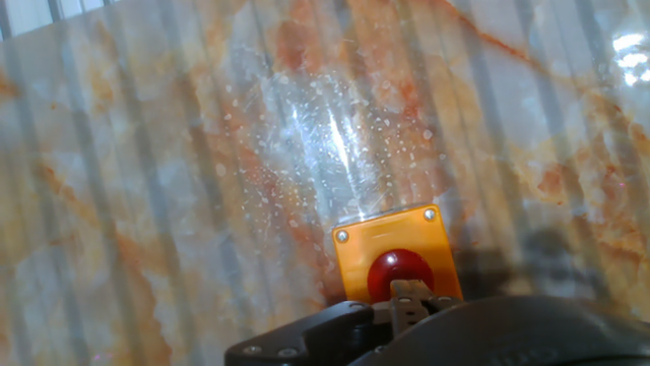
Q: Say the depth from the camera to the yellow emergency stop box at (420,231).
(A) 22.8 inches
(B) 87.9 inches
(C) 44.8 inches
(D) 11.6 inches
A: D
